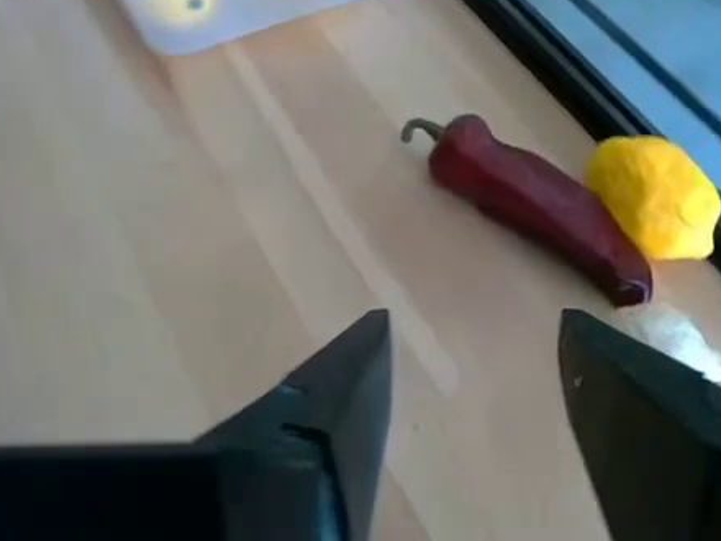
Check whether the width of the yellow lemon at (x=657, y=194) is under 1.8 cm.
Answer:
no
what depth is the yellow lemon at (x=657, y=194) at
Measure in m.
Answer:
0.238 m
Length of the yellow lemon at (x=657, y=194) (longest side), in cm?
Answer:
7.1 cm
